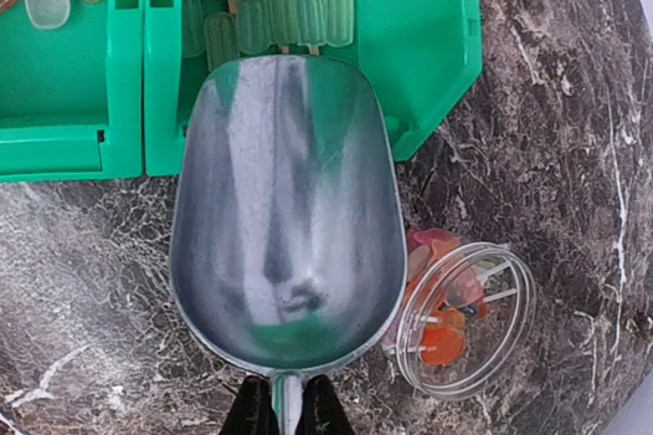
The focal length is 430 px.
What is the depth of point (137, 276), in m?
0.200
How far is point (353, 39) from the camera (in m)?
0.206
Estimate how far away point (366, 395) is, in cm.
24.7
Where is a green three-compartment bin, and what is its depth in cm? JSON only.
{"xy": [6, 102], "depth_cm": 15.7}
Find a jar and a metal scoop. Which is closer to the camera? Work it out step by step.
Jar: at (453, 337), depth: about 21.0 cm
Metal scoop: at (288, 239), depth: about 9.7 cm
Depths: 9.7 < 21.0
Closer to the camera: metal scoop
